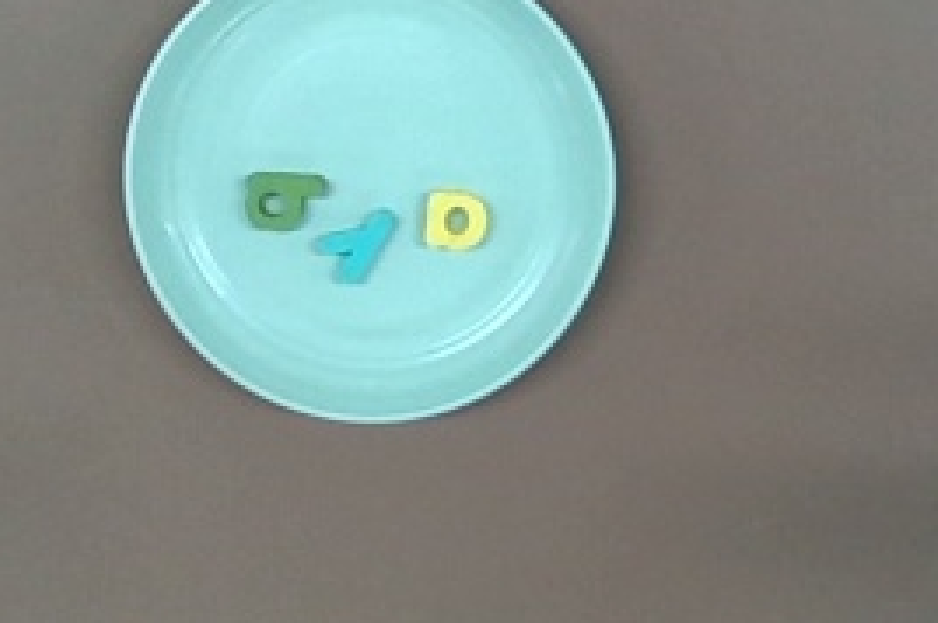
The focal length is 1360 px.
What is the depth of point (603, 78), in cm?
56.3
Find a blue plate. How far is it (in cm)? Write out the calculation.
Position in the image: (365, 166)
Endpoints: (127, 180), (614, 180)
Size in the image = 614 − 127 = 487 px
Actual size ≈ 19.8 cm
Depth = focal length × actual size ÷ size in the image = 1360 × 19.8 ÷ 487 = 55.3 cm
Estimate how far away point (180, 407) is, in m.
0.59
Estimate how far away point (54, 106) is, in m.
0.57
